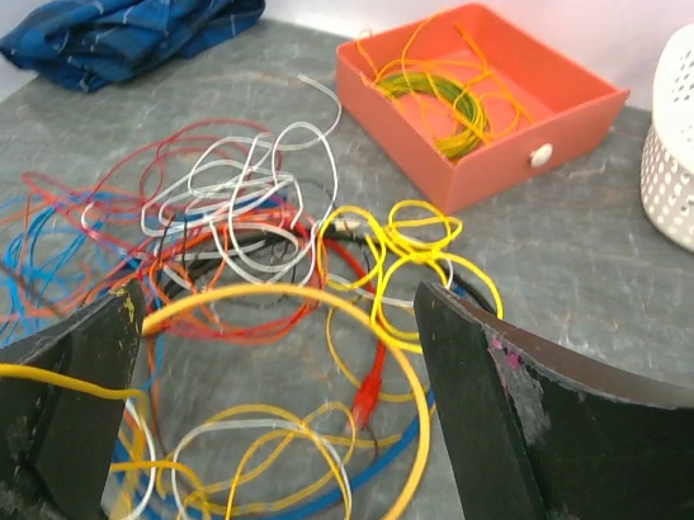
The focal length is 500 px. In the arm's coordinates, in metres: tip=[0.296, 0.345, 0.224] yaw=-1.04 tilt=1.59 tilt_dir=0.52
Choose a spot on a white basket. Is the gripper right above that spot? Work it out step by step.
White basket: at (666, 164)
Spot straight below the gripper: (304, 484)
Gap right in the image ≈ 0.281 m
Gap up in the image ≈ 0.194 m
Image right, in the arm's axes = (cos(yaw), sin(yaw)) = (cos(-1.04), sin(-1.04)) = (0.506, -0.862)
Image up, in the arm's axes = (-sin(yaw), cos(yaw)) = (0.862, 0.506)
Move = gap right × image right + gap up × image up = 0.281 × (0.506, -0.862) + 0.194 × (0.862, 0.506) = (0.309, -0.144) m
Goal = tip + move = (0.296, 0.345) + (0.309, -0.144) = (0.605, 0.201) m
Distance to move = √(0.309² + (-0.144)²) = 0.341 m
Lined up (within 0.02 m)? 0.341 ≥ 0.02, so no
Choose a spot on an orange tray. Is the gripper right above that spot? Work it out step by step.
Orange tray: at (529, 150)
Spot straight below the gripper: (304, 484)
Gap right in the image ≈ 0.198 m
Gap up in the image ≈ 0.236 m
Image right, in the arm's axes = (cos(yaw), sin(yaw)) = (cos(-1.04), sin(-1.04)) = (0.506, -0.862)
Image up, in the arm's axes = (-sin(yaw), cos(yaw)) = (0.862, 0.506)
Move = gap right × image right + gap up × image up = 0.198 × (0.506, -0.862) + 0.236 × (0.862, 0.506) = (0.304, -0.051) m
Goal = tip + move = (0.296, 0.345) + (0.304, -0.051) = (0.600, 0.294) m
Distance to move = √(0.304² + (-0.051)²) = 0.308 m
Lined up (within 0.02 m)? 0.308 ≥ 0.02, so no
